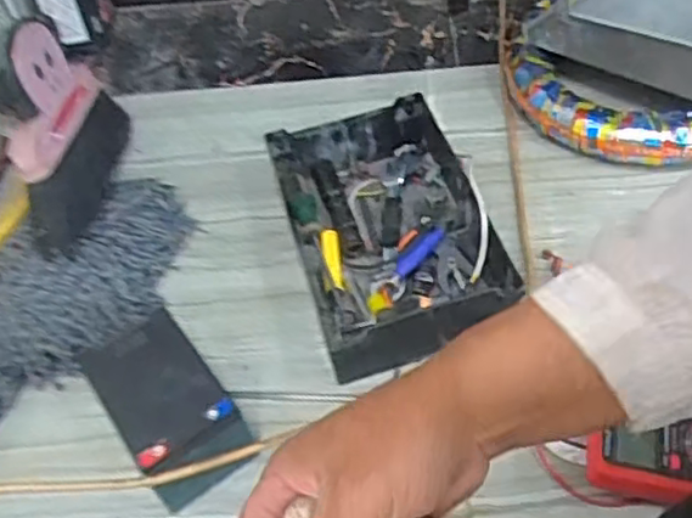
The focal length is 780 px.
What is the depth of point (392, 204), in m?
0.902
